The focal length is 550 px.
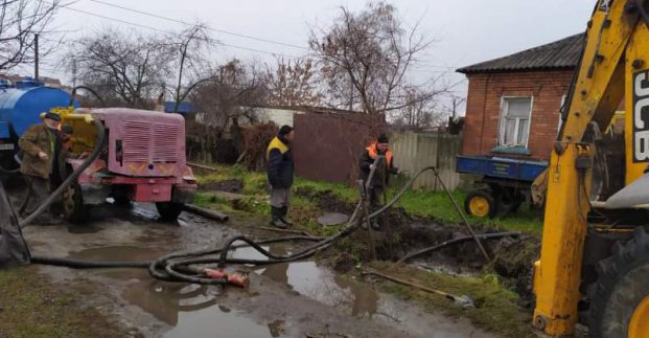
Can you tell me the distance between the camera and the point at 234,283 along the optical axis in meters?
5.96

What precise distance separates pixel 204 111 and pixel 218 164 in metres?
3.21

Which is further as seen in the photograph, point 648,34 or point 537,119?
point 537,119

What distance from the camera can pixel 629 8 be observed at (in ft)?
12.7

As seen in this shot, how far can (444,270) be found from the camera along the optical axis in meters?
8.21

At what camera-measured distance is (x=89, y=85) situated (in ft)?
76.9

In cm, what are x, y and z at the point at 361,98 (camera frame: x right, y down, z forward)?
(92, -176, 1382)

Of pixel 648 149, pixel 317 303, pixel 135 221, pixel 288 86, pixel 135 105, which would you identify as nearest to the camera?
pixel 648 149

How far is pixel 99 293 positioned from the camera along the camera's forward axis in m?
5.54

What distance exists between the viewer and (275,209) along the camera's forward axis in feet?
31.5

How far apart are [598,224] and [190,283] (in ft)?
13.1

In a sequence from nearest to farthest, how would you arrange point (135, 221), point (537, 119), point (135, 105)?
point (135, 221) → point (537, 119) → point (135, 105)

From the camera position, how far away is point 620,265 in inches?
139

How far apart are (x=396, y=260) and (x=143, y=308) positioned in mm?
4438

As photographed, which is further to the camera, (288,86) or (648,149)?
(288,86)

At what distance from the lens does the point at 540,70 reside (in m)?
14.4

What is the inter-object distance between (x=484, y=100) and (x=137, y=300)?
1260cm

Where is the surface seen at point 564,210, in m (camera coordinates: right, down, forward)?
(1.74, 0.30, 3.98)

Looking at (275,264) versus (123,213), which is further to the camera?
(123,213)

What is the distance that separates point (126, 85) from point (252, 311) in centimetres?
1975

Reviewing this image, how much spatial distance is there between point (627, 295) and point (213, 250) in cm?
490

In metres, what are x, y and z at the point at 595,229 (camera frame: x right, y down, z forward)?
(2.05, 0.46, 4.16)

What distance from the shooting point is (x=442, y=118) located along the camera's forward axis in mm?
28141
